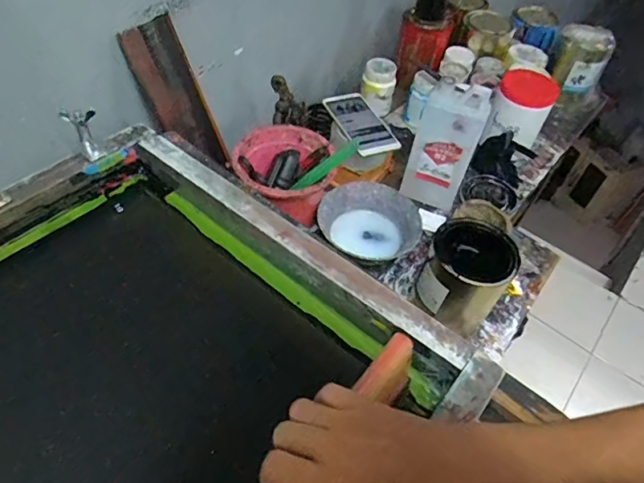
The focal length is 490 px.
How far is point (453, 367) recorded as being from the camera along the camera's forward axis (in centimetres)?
44.0

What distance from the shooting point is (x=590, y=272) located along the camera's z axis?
193.6 centimetres

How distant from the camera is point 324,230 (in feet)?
2.448

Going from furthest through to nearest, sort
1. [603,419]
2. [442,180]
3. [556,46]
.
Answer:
[556,46] → [442,180] → [603,419]

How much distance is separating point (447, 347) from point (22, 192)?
0.459 m

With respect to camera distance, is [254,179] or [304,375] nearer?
[304,375]

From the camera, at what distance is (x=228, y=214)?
547 mm

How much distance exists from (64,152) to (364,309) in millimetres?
497

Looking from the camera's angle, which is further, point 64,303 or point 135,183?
point 135,183

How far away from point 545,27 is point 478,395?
0.956m

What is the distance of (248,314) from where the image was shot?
505 mm

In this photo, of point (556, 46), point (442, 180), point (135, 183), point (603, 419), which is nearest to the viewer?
point (603, 419)

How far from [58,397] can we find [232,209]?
0.241 meters

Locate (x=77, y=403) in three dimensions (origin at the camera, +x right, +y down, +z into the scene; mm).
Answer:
(-214, 142, 430)

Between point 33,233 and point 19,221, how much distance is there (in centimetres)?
1.9

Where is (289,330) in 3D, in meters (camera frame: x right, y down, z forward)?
(-0.033, 0.090, 0.497)

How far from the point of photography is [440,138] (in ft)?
2.520

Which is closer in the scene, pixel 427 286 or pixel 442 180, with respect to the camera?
pixel 427 286

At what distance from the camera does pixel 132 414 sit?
1.427 feet

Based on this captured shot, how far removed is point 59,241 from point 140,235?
8.5 cm

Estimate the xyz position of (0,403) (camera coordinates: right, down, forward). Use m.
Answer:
(-0.275, 0.139, 0.420)

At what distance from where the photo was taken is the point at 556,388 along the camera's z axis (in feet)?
5.454

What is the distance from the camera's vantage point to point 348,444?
0.995 feet
